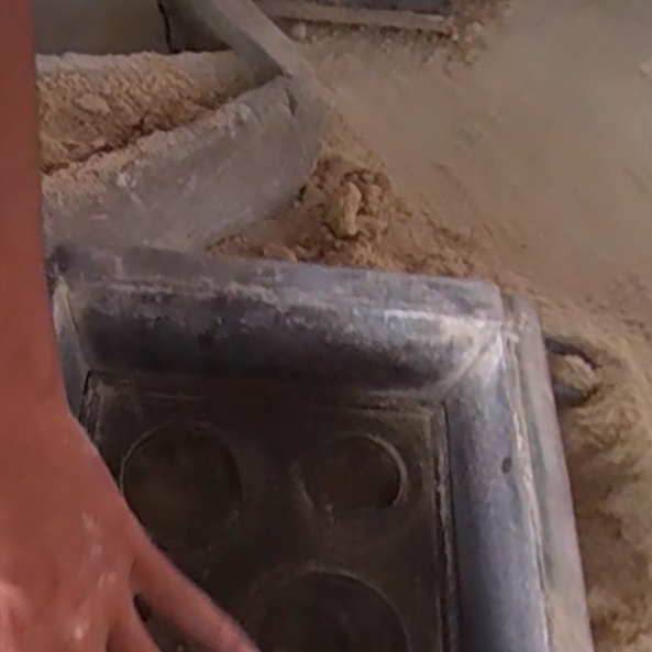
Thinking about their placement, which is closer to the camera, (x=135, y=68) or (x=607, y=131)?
(x=135, y=68)

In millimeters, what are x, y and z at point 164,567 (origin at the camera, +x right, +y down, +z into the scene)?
(-61, 91, 249)

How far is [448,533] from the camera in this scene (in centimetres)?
35.9

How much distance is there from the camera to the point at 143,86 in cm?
41.0

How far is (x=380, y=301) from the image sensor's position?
31.7 centimetres

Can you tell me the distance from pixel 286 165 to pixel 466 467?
0.219 m

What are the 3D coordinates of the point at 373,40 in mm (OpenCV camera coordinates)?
(34, -224, 593)

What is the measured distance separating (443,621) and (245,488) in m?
0.119

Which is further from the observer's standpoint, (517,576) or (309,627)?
(309,627)

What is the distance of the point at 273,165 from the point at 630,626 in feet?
1.039

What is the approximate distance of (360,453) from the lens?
0.380 metres

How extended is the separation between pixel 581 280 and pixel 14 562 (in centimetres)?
40.8

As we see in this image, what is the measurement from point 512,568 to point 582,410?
13.2 centimetres

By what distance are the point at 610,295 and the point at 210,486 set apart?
30.0 cm

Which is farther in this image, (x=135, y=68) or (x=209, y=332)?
(x=135, y=68)

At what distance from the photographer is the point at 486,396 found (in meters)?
0.339

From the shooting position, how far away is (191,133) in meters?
0.381

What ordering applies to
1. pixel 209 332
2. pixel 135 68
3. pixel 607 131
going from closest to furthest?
1. pixel 209 332
2. pixel 135 68
3. pixel 607 131

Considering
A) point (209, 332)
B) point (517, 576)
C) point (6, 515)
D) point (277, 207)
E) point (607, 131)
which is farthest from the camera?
point (607, 131)

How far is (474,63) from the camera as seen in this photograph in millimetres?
604

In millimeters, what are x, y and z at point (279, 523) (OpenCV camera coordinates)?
(-24, 102, 347)

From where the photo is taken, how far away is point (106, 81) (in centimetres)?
40.4

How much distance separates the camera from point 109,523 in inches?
9.25
